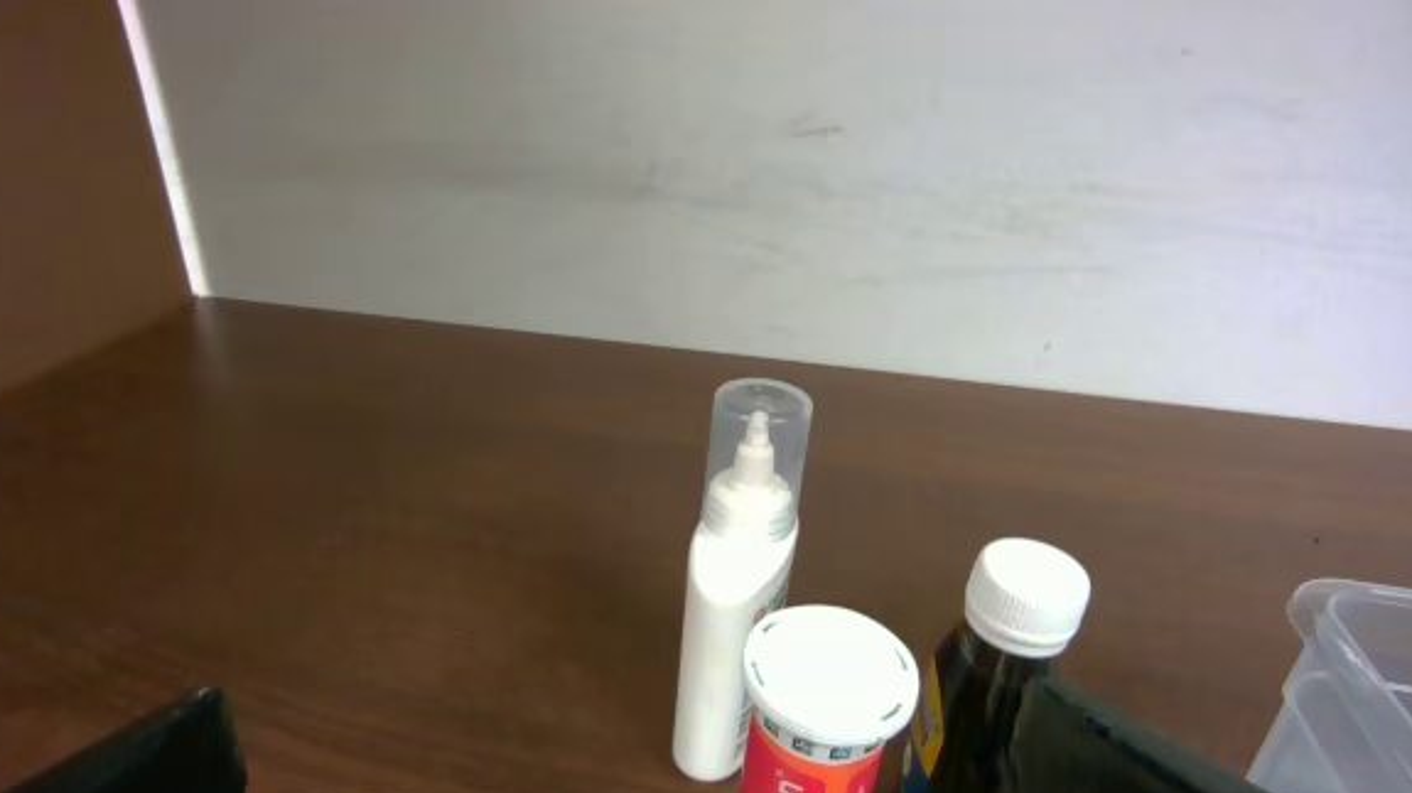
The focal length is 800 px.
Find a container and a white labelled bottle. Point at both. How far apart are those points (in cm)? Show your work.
Container: at (1337, 757), depth ≈ 22.3 cm
White labelled bottle: at (742, 541), depth ≈ 24.1 cm
Gap in the image plane ≈ 17.6 cm
Depth gap = 24.1 − 22.3 = 1.8 cm
Distance = √(gap in the image plane² + depth gap²) = √(17.6² + 1.8²) = 17.7 cm
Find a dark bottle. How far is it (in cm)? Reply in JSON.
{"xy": [1027, 597], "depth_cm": 21.3}
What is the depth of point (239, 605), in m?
0.365
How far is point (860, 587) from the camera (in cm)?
38.5
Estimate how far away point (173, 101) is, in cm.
63.7
